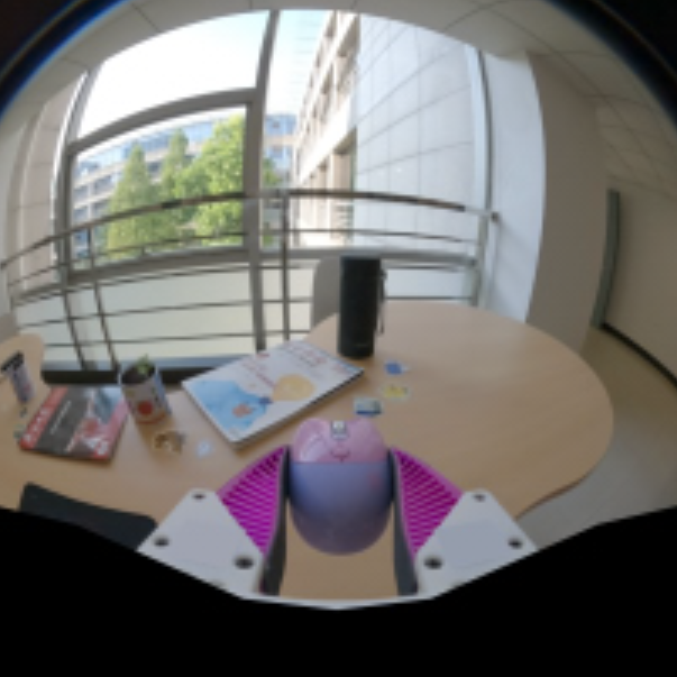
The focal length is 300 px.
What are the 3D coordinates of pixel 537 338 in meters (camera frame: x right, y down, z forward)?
(0.626, -0.002, 0.776)

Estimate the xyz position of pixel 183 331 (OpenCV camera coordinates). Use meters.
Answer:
(-0.989, -0.046, 1.703)

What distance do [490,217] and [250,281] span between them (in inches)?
64.40

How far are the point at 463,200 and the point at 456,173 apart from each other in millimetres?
265

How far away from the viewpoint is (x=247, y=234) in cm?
156.5

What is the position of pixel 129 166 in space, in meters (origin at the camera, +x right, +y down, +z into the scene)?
(-1.287, -1.069, 1.209)

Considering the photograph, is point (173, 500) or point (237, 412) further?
point (237, 412)

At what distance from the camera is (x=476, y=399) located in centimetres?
50.1

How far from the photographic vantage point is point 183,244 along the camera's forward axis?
1.525m

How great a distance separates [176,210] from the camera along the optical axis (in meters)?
1.413

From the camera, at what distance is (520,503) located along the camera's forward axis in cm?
28.2

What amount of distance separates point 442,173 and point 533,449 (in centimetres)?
251.0

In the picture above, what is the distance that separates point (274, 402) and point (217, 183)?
150.6cm

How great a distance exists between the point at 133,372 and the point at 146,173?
160.7cm

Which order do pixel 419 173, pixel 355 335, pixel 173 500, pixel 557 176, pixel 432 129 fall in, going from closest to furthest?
pixel 173 500 < pixel 355 335 < pixel 557 176 < pixel 432 129 < pixel 419 173

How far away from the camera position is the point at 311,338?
708mm

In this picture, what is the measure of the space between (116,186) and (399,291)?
6.703ft

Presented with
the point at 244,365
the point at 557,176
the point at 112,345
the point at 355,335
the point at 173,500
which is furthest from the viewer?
the point at 112,345

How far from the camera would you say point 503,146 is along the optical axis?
4.665 ft

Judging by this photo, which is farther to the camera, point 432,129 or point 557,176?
point 432,129

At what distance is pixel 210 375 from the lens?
1.690ft

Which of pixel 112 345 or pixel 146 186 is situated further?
pixel 112 345

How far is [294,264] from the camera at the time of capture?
1689mm
